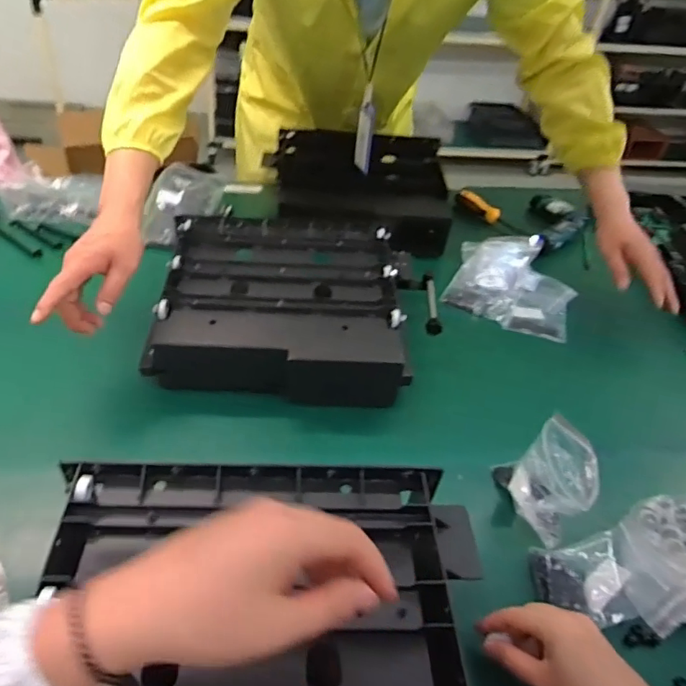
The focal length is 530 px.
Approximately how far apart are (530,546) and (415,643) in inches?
9.21

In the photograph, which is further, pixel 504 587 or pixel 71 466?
pixel 504 587

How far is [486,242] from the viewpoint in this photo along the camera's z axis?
1018 mm

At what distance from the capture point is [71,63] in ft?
7.755

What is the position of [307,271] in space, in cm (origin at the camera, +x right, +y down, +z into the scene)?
(-5.4, -10.4, 80.4)

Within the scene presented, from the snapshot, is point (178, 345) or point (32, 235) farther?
point (32, 235)

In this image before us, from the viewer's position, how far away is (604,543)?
0.548 metres

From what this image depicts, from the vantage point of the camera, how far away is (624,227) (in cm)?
91.1

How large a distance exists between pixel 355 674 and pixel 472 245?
84.2 centimetres

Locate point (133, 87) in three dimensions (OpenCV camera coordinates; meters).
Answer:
(-0.270, -0.326, 0.691)

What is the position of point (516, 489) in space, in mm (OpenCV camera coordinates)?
(190, 162, 594)

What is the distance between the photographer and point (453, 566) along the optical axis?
0.489m

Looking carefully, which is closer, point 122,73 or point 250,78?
point 122,73

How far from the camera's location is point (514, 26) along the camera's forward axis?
36.17 inches

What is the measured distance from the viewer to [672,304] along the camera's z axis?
0.845m

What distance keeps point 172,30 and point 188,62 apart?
4.0 cm

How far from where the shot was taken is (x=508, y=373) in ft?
3.074

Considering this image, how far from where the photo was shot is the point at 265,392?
28.19 inches

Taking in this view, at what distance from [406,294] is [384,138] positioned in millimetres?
562

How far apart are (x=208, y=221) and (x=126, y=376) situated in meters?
0.304

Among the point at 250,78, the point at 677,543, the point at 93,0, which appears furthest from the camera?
the point at 93,0

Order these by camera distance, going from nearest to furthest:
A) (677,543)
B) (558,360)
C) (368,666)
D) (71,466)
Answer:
(368,666) < (71,466) < (677,543) < (558,360)

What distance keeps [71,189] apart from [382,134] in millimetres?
709
